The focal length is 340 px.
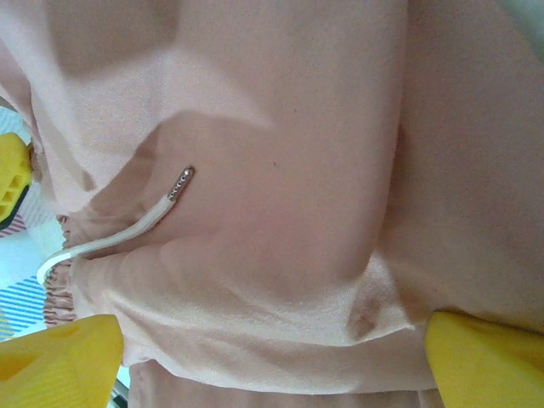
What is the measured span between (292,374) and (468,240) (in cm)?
7.0

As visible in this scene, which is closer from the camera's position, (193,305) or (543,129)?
(543,129)

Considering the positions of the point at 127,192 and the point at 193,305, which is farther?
the point at 127,192

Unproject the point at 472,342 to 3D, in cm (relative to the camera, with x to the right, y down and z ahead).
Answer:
(4.5, 3.0, 7.3)

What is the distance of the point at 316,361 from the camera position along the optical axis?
0.107 meters

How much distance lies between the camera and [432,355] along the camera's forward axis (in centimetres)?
9.1

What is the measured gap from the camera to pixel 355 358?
0.337 feet

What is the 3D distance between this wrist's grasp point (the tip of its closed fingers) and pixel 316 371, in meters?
0.027

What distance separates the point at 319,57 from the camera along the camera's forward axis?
0.078m

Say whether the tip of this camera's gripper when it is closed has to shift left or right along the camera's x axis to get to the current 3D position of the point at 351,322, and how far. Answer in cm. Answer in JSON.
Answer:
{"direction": "right", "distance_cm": 2.1}

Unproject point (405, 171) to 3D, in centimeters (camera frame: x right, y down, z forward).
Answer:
(3.3, -0.8, 8.0)

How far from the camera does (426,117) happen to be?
7.4 cm

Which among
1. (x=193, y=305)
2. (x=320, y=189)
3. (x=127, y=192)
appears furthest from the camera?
(x=127, y=192)

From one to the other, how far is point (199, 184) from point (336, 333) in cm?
6.9

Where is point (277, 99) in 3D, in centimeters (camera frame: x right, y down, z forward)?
(0.3, -2.9, 9.1)

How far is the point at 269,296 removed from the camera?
0.302 ft

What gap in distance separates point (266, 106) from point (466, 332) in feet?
0.249

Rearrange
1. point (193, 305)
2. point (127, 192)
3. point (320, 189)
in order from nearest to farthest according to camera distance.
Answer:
1. point (320, 189)
2. point (193, 305)
3. point (127, 192)

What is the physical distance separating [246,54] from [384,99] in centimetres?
4.4

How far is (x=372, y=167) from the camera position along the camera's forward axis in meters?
0.076

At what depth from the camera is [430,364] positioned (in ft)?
0.305

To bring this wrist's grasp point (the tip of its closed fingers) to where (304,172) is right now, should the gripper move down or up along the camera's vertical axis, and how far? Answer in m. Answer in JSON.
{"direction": "up", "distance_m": 0.044}

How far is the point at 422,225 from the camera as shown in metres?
0.081

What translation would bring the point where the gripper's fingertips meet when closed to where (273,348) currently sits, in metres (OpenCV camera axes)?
(0.000, 0.013, 0.019)

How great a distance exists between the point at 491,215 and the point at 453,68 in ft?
0.108
